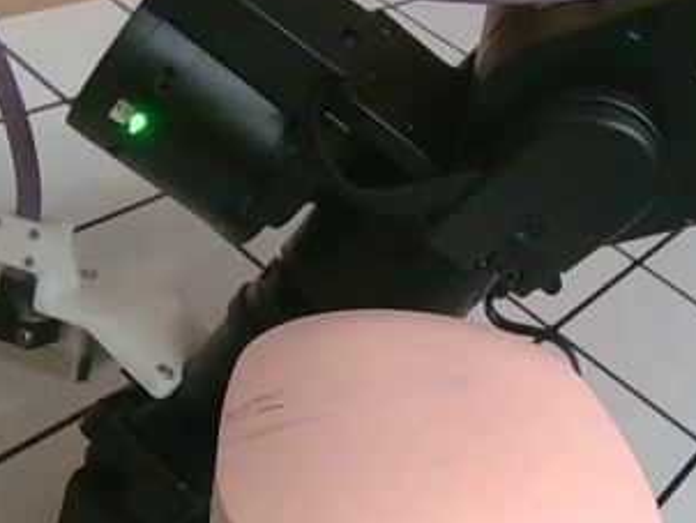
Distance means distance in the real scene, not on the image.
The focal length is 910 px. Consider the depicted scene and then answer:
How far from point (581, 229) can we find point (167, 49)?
0.109m

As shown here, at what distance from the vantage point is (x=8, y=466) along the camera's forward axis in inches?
14.36

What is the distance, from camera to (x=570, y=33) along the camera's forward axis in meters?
0.194

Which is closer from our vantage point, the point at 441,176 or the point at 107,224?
the point at 441,176

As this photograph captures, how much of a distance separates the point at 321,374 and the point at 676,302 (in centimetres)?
49.0

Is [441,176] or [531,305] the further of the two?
[531,305]

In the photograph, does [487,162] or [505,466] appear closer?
[505,466]

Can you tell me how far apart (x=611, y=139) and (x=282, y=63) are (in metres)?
0.083

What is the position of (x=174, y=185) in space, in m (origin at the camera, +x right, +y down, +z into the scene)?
(-0.046, -0.020, 0.244)

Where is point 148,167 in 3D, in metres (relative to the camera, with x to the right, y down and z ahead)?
(-0.052, -0.024, 0.242)

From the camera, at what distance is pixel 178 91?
22.9 cm

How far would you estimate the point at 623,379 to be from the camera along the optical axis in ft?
1.561

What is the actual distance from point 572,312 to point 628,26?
33.6cm

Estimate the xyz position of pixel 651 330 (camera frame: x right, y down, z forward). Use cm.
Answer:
(17.3, 3.9, 51.0)

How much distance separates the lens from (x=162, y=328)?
0.960ft

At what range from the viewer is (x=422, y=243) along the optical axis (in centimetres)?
24.6

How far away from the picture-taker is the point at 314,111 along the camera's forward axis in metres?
0.227

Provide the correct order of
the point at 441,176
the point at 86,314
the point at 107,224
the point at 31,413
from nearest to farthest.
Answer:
the point at 441,176
the point at 86,314
the point at 31,413
the point at 107,224

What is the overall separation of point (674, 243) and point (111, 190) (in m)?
0.349

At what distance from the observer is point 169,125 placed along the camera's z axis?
23.3cm

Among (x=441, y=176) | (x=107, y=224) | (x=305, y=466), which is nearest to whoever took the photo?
(x=305, y=466)

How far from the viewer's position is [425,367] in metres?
0.091

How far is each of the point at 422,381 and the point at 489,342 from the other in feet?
0.041
